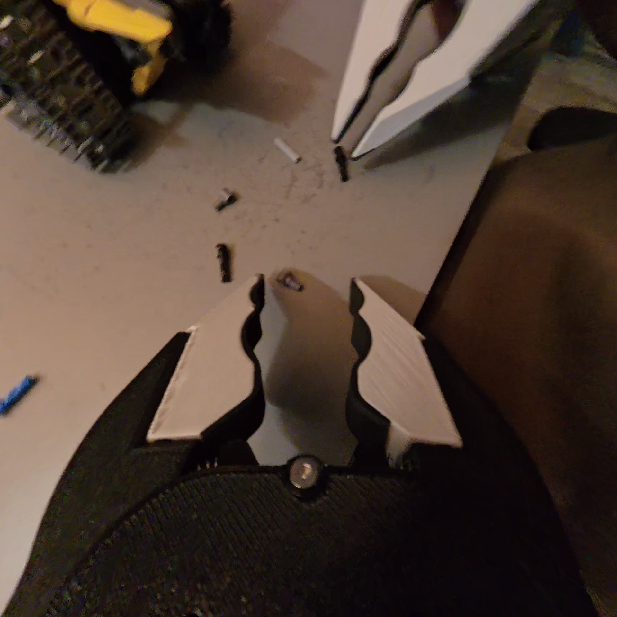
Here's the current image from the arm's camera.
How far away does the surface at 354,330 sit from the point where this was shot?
10.9 cm
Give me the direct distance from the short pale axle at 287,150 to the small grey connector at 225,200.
5.8 cm
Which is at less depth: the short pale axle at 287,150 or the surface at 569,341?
the surface at 569,341
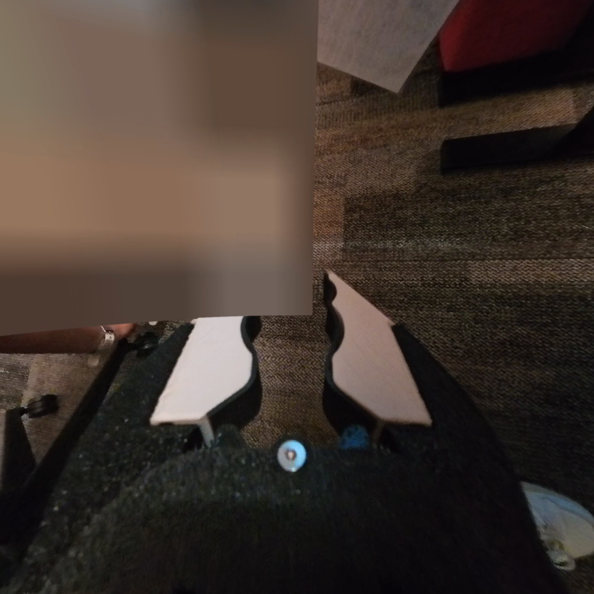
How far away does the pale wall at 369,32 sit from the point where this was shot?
30.8 cm
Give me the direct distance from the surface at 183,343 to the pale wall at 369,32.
42.9 cm
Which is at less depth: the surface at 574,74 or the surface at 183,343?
the surface at 183,343
